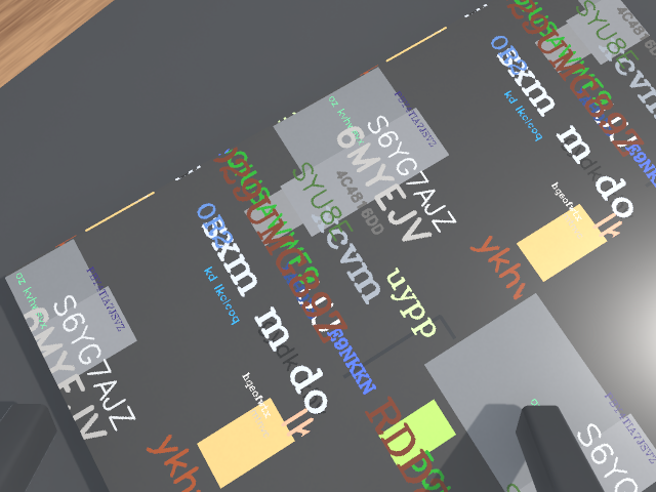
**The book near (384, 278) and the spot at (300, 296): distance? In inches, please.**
That's roughly 0.8 inches.

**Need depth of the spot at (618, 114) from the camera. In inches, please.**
Approximately 5.5 inches.

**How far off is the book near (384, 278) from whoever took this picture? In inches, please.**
Estimated at 5.2 inches.

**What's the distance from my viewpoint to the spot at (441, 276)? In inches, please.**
Approximately 5.2 inches.

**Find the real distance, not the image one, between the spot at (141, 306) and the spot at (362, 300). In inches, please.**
2.1 inches

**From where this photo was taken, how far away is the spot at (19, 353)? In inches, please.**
Depth: 5.5 inches.

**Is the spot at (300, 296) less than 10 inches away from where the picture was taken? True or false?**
true

